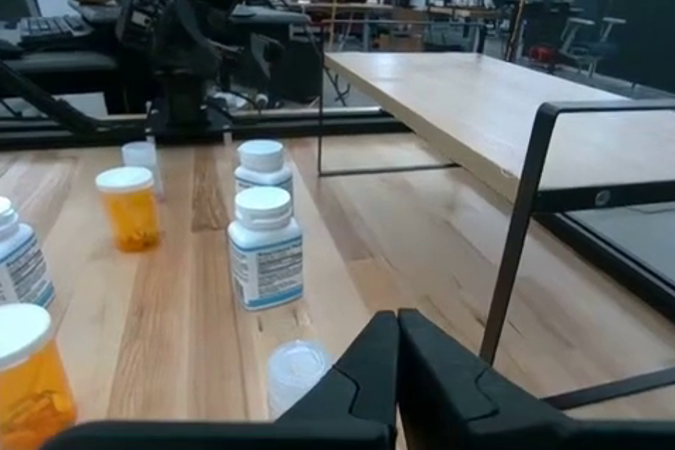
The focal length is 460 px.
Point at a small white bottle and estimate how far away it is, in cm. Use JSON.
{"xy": [263, 170], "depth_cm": 41.4}
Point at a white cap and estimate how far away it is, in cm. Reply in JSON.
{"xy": [2, 334], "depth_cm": 21.5}
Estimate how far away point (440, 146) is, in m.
0.266
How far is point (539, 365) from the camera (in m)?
0.308
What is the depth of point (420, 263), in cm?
41.4
